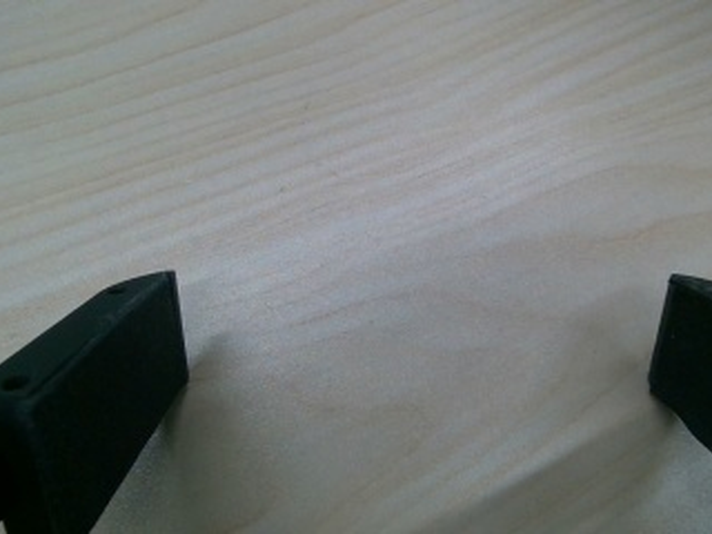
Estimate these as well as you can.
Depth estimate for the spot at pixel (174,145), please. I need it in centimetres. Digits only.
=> 12.7
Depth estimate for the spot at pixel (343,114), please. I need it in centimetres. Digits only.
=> 12.8
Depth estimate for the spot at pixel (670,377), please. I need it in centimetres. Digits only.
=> 8.0
